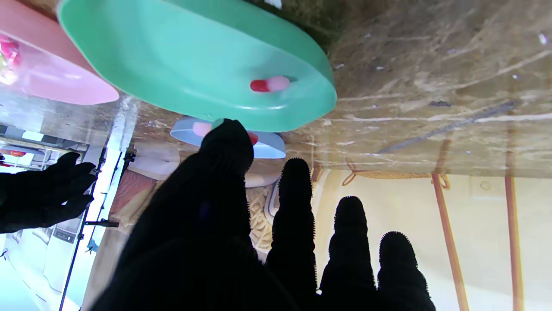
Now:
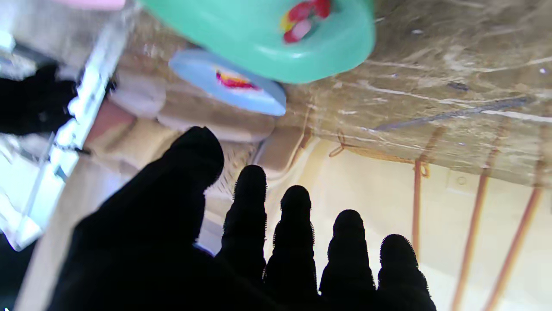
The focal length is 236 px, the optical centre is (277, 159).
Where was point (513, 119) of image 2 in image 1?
[509, 121]
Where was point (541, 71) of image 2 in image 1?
[514, 77]
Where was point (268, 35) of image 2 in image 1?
[248, 96]
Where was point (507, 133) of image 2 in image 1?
[510, 135]
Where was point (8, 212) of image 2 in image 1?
[47, 294]
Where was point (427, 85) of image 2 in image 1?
[410, 108]
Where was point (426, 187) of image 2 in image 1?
[450, 198]
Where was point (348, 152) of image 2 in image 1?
[361, 178]
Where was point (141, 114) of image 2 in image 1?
[160, 177]
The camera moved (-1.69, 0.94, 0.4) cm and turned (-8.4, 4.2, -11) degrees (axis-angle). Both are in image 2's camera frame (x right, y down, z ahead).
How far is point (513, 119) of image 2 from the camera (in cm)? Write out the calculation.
Same point in image 1: (509, 121)
Lens distortion: small
Without the rotation = (509, 121) rotated by (8.4, -4.2, 11) degrees = (487, 130)
Parallax in x = 487 - 513 = -26 px
Pixels from centre = 487 - 277 = 210 px
Depth = (focal length * move right - pixels from centre * move ahead) / parallax = (236 * (-1.69) - 210 * 0.4) / (-26) = (-398.84 - 84) / (-26) = -482.84 / (-26) = 18.6 cm
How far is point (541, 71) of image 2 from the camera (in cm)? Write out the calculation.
Same point in image 1: (514, 77)
Lens distortion: too large to triangulate
Estimated depth ≈ 12.6 cm
